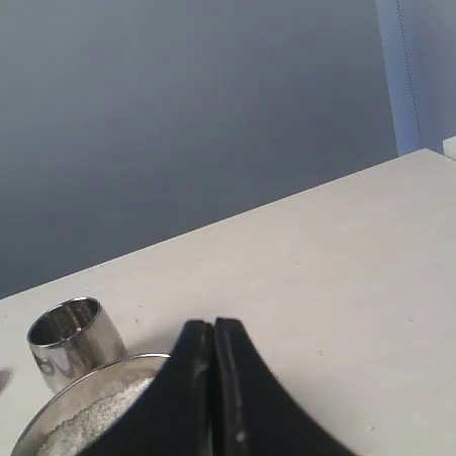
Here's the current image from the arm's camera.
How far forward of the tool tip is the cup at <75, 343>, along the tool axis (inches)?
approximately 10.0 inches
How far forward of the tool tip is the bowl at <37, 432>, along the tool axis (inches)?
approximately 7.3 inches
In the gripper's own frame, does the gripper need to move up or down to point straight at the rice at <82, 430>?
down
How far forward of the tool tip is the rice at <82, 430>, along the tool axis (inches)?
approximately 7.6 inches
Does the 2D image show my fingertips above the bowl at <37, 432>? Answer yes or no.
yes
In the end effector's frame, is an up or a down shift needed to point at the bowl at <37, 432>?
down
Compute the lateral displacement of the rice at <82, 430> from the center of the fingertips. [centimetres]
left 9.6 centimetres
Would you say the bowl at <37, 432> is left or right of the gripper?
left
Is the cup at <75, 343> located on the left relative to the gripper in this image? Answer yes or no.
yes
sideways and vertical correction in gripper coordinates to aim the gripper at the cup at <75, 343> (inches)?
left 4.5 inches, down 6.6 inches
